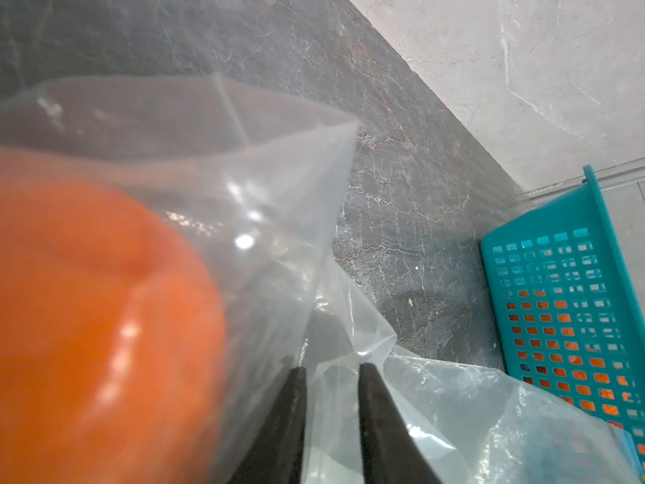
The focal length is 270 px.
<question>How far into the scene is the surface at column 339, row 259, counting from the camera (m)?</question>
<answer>0.144</answer>
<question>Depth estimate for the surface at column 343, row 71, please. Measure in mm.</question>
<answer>185</answer>
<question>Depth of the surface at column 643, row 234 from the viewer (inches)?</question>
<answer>21.5</answer>
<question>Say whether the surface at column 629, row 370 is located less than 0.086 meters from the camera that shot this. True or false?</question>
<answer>false</answer>
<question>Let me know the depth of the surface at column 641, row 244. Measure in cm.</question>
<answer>54.7</answer>
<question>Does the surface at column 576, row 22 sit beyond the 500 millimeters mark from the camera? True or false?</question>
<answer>false</answer>
